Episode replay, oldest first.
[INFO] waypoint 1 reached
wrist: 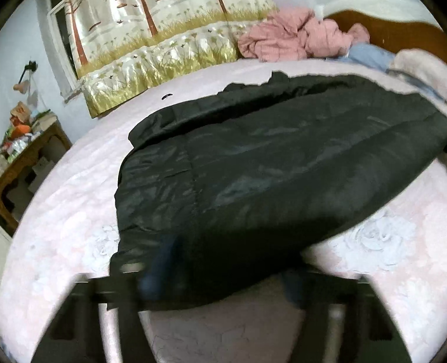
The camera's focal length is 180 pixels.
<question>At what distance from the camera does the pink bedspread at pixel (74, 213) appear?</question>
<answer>Approximately 225 mm.</answer>
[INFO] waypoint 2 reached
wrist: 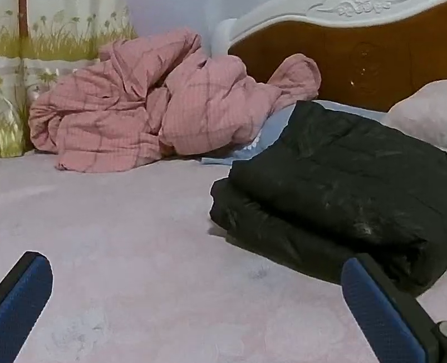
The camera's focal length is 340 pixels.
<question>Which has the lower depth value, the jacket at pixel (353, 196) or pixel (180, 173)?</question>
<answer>The jacket at pixel (353, 196).</answer>
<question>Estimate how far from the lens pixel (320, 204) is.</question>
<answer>Approximately 326 mm.</answer>
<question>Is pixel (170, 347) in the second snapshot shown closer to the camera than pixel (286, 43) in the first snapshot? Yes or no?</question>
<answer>Yes.</answer>
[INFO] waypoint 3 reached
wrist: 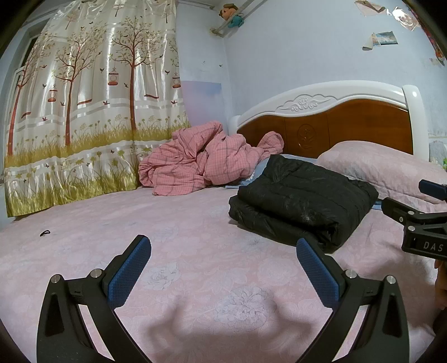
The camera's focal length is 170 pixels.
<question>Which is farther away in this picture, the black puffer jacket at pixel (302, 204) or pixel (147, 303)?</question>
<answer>The black puffer jacket at pixel (302, 204).</answer>
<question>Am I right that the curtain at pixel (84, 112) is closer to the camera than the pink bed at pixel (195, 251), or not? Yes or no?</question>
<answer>No.</answer>
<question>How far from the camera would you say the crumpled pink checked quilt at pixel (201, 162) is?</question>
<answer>Approximately 903 mm.</answer>
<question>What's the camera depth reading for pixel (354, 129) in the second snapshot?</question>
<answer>Approximately 428 mm.</answer>
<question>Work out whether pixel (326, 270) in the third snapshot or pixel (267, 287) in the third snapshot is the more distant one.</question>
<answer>Pixel (267, 287) in the third snapshot.</answer>
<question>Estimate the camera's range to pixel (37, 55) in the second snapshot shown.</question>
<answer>Approximately 996 mm.</answer>
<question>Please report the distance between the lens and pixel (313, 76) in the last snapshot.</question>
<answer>Approximately 793 mm.</answer>
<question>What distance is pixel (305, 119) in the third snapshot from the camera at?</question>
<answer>Approximately 897 mm.</answer>
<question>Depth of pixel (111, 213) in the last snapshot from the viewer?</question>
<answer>Approximately 602 mm.</answer>
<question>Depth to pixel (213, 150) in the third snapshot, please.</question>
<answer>Approximately 861 mm.</answer>
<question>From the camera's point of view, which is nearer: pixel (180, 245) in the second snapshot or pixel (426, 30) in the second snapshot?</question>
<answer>Pixel (180, 245) in the second snapshot.</answer>
